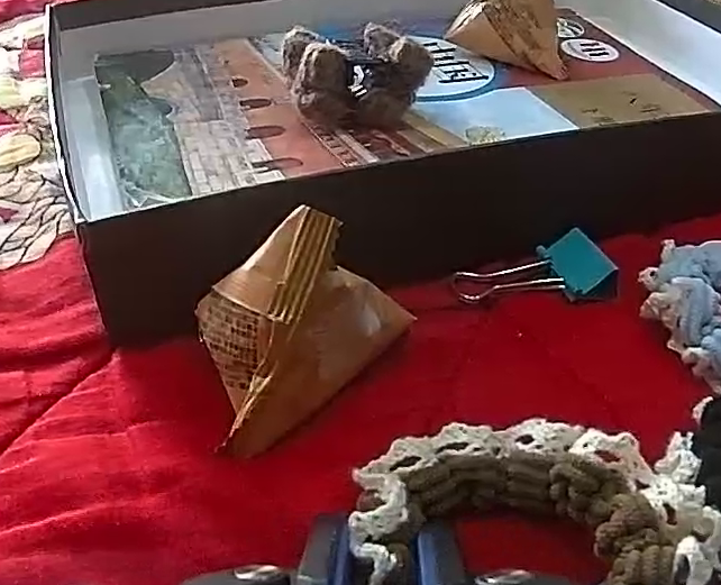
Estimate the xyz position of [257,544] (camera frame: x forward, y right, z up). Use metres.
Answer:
(0.172, -0.022, -0.053)

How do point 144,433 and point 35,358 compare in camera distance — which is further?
point 35,358

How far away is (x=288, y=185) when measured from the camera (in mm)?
215

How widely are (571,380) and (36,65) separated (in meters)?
0.326

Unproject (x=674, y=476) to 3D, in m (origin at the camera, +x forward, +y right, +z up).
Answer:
(0.161, 0.065, -0.038)

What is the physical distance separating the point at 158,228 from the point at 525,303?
0.352 ft

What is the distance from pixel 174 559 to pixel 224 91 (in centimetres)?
23.5

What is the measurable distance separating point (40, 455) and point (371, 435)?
81 mm

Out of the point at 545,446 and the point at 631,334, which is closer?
the point at 545,446

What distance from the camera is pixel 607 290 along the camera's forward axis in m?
0.244

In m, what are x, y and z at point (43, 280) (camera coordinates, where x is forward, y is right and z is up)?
(0.254, -0.101, 0.005)

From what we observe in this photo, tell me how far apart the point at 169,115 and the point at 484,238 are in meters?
0.152

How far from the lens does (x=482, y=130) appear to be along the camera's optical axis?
1.063 ft

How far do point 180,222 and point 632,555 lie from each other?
134 millimetres

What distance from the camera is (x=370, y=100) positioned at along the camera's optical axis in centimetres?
31.7

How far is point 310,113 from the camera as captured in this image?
31.3 centimetres

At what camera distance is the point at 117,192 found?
0.281m

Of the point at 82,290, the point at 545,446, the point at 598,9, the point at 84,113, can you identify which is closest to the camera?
the point at 545,446

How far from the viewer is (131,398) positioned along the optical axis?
0.209 metres

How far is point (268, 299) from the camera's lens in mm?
187

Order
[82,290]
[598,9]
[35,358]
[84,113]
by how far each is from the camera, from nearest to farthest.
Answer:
[35,358] → [82,290] → [84,113] → [598,9]

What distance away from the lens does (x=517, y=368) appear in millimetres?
221
